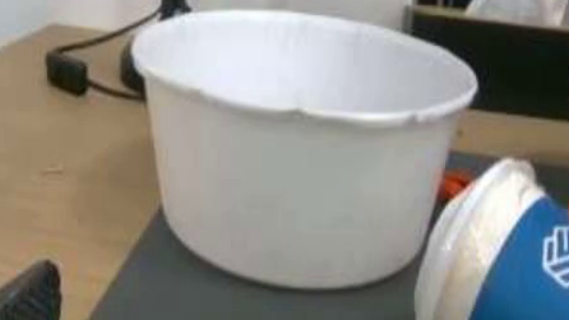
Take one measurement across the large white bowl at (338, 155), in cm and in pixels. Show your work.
True size ≈ 17.7 cm
Edge pixels: (152, 132), (441, 169)
Size in pixels = √((441 − 152)² + (169 − 132)²) = 291 px
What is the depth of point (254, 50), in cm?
51.7
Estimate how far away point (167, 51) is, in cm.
45.6
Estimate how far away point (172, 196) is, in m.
0.390
